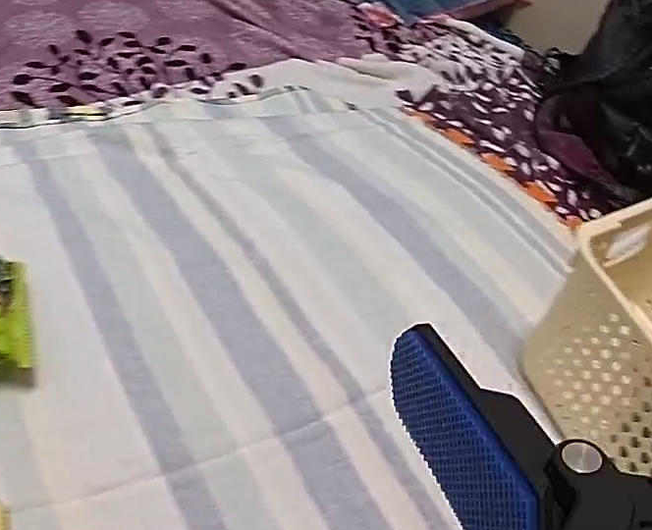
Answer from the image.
Query: The spot at pixel (403, 456) or the spot at pixel (241, 145): which one is nearer the camera?
Result: spot at pixel (403, 456)
Query: What distance separates the spot at pixel (479, 402) from the camera? Measure in mm.
Result: 97
Query: Of the spot at pixel (521, 121) and the spot at pixel (306, 84), which lies nearer to the camera?
Result: spot at pixel (306, 84)
Query: Judging from the image, how far is the spot at pixel (448, 85) from the spot at pixel (400, 64)? Measure in mm.
Result: 100
Query: Please report the distance between the lens and the spot at pixel (400, 64). Measure in mm.
Result: 833
Query: So how far away from us is the spot at pixel (448, 85) in this picture? Measure in mm.
Result: 889
